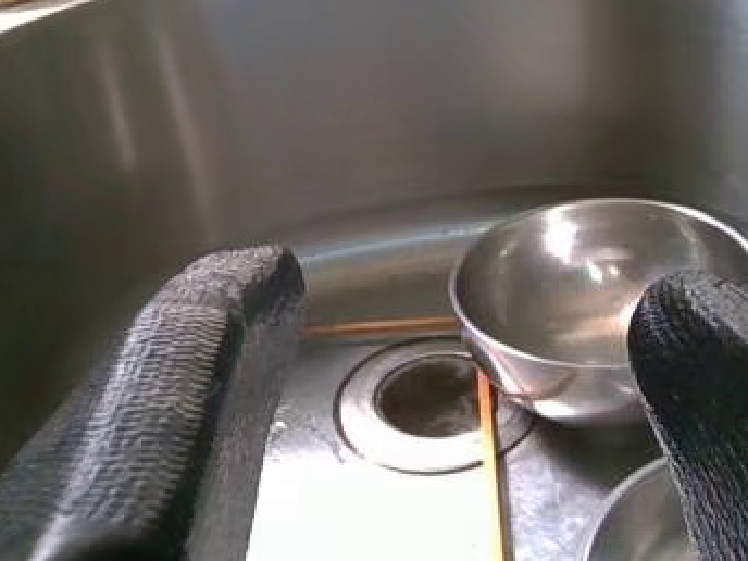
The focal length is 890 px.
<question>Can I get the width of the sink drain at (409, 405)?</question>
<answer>76 millimetres.</answer>
